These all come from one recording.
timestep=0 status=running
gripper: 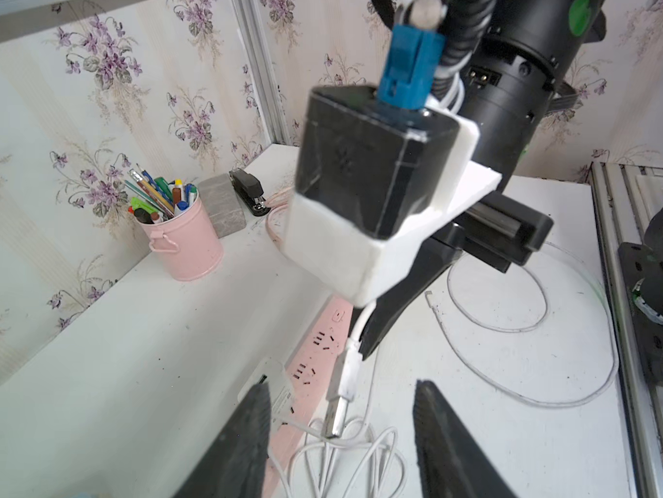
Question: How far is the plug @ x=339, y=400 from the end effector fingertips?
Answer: ~0.038 metres

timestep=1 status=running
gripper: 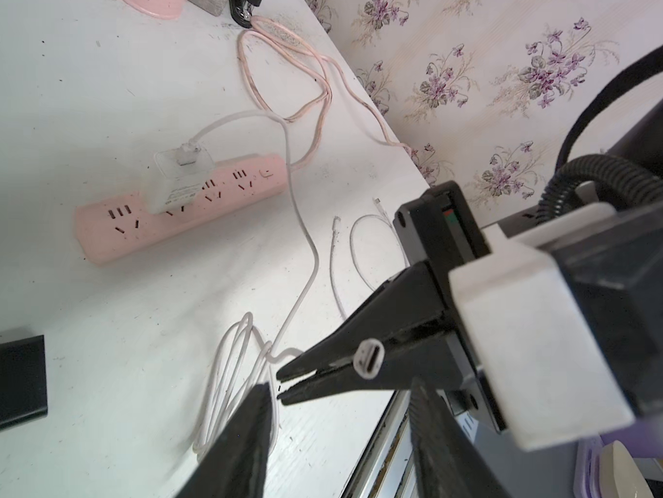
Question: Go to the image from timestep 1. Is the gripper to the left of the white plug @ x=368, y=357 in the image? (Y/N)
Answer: Y

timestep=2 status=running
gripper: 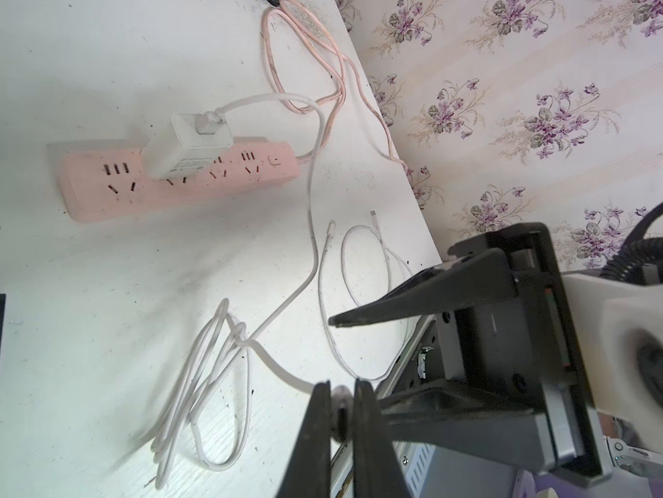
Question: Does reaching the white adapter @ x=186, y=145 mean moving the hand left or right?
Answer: left

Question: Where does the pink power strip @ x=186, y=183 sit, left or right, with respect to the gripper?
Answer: left

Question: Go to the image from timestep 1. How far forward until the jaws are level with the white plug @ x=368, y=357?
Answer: ~0.033 metres

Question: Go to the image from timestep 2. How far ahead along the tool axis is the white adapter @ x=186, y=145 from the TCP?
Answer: ~0.163 metres

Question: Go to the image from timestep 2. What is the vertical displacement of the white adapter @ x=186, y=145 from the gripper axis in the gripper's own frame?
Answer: up 0.024 metres

